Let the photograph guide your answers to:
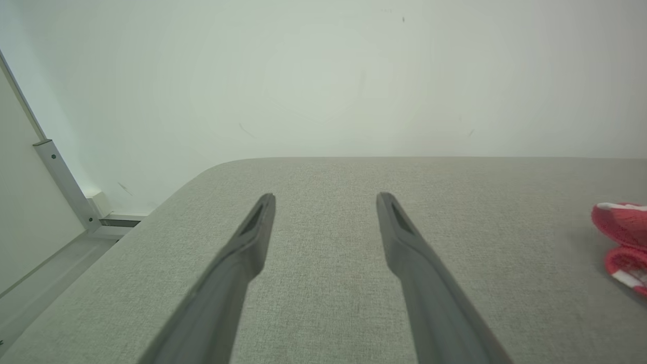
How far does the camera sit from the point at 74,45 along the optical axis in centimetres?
67.9

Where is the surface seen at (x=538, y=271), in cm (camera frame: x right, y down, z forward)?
(20.4, 8.5, 22.8)

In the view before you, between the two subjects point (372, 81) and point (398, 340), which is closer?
point (398, 340)

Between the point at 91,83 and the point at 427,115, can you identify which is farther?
the point at 91,83

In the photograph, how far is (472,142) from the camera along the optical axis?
25.23 inches

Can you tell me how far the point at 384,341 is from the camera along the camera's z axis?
0.191m

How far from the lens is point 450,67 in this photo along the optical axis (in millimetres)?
576

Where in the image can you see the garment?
(627,234)

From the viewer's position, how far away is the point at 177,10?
23.80 inches

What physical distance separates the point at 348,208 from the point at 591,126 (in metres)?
0.687

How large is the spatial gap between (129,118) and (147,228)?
58.3 cm

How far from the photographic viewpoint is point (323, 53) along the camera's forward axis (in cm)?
59.8

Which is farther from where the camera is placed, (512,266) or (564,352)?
(512,266)

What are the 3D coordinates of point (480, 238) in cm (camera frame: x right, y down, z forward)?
(17.1, 6.1, 26.8)

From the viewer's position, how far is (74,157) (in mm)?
853

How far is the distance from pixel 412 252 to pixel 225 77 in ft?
2.308

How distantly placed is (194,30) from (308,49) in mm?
287

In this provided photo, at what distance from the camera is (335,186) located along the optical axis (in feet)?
1.268
